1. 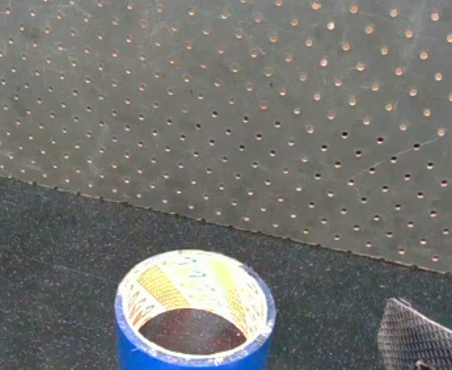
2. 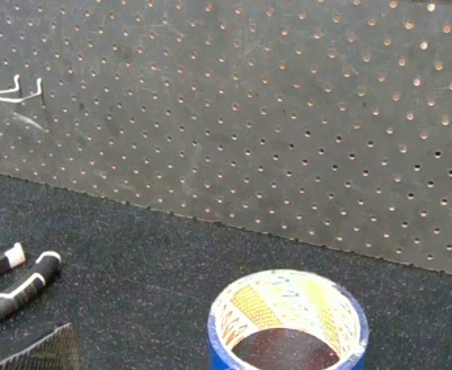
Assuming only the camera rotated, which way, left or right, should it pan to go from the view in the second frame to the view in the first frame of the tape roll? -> Right.
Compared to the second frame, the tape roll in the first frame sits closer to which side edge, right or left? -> Left.
